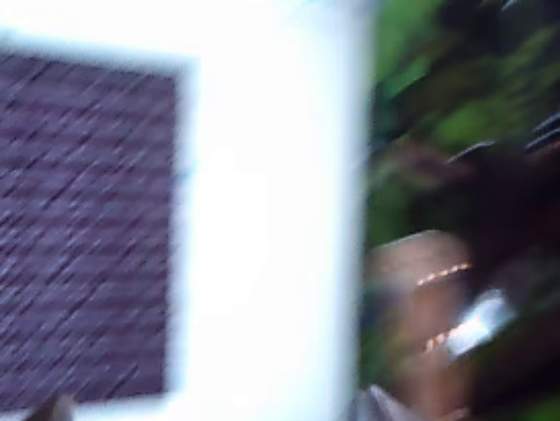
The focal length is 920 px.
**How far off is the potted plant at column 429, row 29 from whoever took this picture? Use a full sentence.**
The potted plant at column 429, row 29 appears at a camera distance of 892 millimetres.

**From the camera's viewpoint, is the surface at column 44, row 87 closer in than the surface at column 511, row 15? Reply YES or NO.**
YES

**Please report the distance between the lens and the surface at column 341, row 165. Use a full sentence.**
The surface at column 341, row 165 has a depth from the camera of 655 millimetres.

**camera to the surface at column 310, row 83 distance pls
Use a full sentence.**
In this image, the depth of the surface at column 310, row 83 is roughly 636 millimetres.

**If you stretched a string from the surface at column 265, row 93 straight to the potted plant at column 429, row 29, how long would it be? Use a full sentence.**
The straight-line distance between the surface at column 265, row 93 and the potted plant at column 429, row 29 is 332 millimetres.

